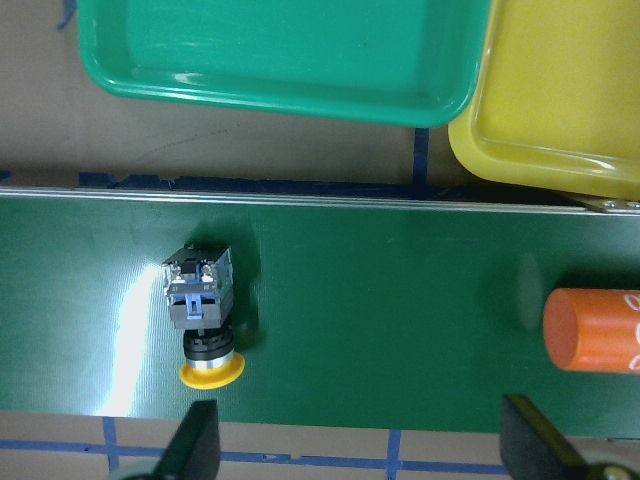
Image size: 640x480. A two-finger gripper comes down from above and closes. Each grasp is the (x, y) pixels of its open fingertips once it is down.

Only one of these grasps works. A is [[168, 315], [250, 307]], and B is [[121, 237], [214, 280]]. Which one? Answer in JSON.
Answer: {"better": "A", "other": "finger_hits_object"}

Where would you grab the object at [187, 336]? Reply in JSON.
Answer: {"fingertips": [[165, 338], [263, 285]]}

